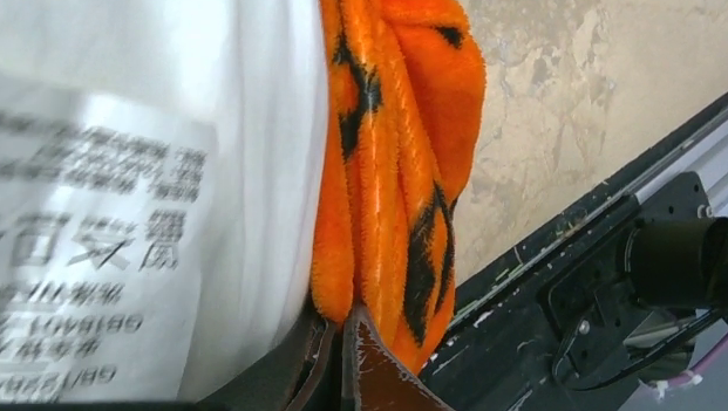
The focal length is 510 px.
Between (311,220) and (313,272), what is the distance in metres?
0.013

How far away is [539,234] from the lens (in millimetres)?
337

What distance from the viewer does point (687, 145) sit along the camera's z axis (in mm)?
422

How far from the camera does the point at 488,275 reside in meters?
0.315

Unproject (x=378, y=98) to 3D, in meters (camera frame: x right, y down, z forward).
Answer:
(0.004, -0.029, 0.139)

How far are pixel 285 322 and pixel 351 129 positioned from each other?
0.054 meters

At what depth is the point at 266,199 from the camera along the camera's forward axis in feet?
0.402

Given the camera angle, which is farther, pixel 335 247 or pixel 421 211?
pixel 421 211

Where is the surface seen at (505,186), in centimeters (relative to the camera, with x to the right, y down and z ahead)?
(9.3, -1.2, 33.0)

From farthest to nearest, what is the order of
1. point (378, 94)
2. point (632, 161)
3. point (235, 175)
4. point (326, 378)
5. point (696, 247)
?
point (632, 161)
point (696, 247)
point (378, 94)
point (235, 175)
point (326, 378)

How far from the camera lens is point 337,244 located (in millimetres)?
130

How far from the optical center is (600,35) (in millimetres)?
382

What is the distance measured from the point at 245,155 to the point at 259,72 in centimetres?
2.0

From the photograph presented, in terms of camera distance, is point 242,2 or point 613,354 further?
point 613,354

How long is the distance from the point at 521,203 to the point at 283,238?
0.246 metres

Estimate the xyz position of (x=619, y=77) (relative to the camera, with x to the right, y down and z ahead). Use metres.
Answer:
(0.197, -0.098, 0.389)

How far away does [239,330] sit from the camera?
119 mm

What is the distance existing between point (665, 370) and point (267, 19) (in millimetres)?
391

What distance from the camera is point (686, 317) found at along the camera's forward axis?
0.348 metres

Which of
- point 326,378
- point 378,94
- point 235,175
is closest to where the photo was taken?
point 326,378

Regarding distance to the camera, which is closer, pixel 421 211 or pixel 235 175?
pixel 235 175

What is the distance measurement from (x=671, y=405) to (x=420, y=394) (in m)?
0.404

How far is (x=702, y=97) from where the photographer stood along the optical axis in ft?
1.444
